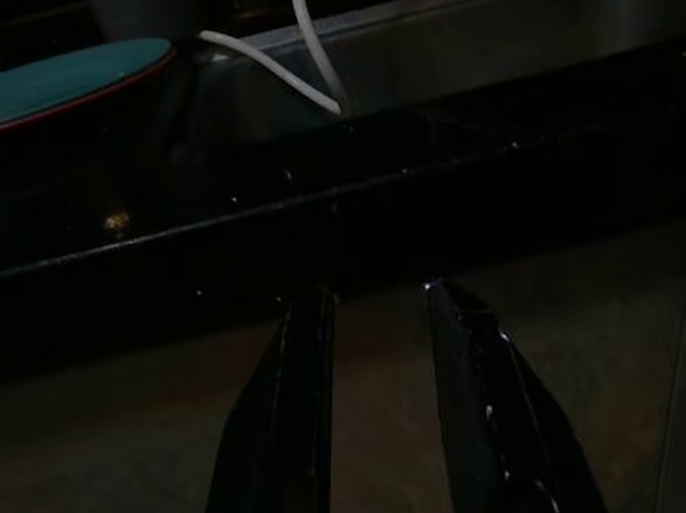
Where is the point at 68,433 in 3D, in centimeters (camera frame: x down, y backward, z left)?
(8.9, -29.0, 13.8)

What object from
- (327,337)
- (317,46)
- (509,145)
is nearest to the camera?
(327,337)

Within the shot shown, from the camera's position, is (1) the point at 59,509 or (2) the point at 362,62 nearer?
(1) the point at 59,509

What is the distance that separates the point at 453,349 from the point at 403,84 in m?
0.605

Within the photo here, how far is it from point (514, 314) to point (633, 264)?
6.1cm

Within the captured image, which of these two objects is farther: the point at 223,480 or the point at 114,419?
the point at 114,419

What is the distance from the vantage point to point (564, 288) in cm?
27.7

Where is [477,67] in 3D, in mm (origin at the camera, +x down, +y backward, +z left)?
(-221, -658, -158)

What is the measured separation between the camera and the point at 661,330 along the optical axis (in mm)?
302

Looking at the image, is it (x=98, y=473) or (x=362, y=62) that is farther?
(x=362, y=62)

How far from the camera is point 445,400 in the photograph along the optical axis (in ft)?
0.322

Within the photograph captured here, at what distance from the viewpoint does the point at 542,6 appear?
0.631 metres

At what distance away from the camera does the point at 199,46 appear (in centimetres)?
62.2

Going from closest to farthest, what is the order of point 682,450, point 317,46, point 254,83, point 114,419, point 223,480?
point 223,480
point 114,419
point 682,450
point 317,46
point 254,83

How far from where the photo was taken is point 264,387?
0.081m

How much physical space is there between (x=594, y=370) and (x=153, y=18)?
525 millimetres

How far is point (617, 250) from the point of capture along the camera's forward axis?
0.883 ft

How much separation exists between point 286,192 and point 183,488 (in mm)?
197

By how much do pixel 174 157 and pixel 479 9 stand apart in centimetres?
41.6

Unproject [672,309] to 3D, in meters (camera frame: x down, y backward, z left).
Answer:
(0.027, -0.295, -0.170)

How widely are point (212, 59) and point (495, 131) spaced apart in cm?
47.3

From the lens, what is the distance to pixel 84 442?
0.294 meters

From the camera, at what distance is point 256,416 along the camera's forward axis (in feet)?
0.248
